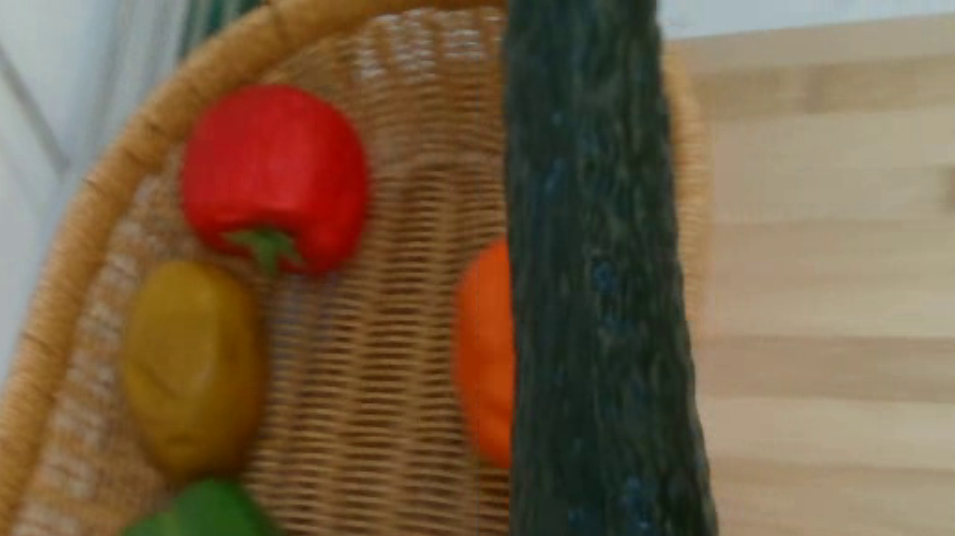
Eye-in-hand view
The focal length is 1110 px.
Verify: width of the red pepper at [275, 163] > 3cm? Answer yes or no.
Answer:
Yes.
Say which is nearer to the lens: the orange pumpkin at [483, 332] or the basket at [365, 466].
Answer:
orange pumpkin
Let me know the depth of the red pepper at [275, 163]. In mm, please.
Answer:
432
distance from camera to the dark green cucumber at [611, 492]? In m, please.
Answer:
0.168
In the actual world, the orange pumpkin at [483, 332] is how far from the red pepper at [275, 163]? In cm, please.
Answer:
13.1
